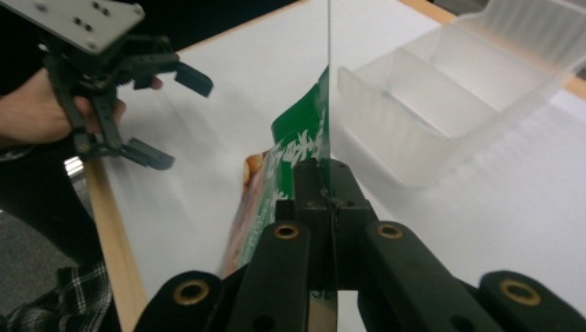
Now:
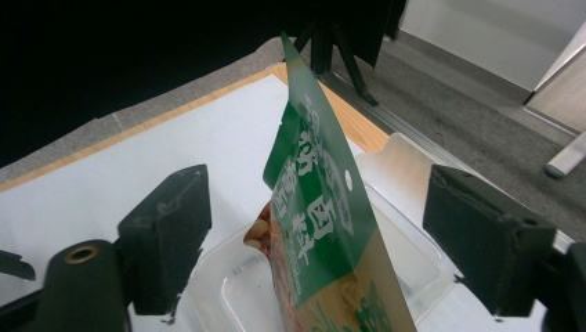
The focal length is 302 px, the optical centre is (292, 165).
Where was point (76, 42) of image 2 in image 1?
out of view
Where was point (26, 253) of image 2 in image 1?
[180, 103]
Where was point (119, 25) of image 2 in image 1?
out of view
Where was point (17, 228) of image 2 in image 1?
[167, 88]
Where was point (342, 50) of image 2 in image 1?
out of view
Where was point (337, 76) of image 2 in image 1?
hidden
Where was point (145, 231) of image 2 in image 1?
on the gripper
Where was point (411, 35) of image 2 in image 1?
out of view
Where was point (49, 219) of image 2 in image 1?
hidden
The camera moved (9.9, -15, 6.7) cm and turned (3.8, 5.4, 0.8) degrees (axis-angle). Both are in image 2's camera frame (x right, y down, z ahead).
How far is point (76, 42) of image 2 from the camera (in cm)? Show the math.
Match in image 1: out of view, so can't triangulate
Depth: about 103.1 cm
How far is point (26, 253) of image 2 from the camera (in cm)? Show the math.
Match in image 1: (180, 103)
Lens distortion: small
Without the rotation = (180, 103) rotated by (-3.8, -5.4, -0.8) degrees = (147, 123)
Parallax in y = 123 - 253 = -130 px
Pixels from centre = 123 - 165 = -42 px
Depth = (focal length * move down - pixels from centre * move ahead) / parallax = (302 * (-15) - (-42) * 6.7) / (-130) = (-4530 - (-281.4)) / (-130) = -4248.6 / (-130) = 32.7 cm
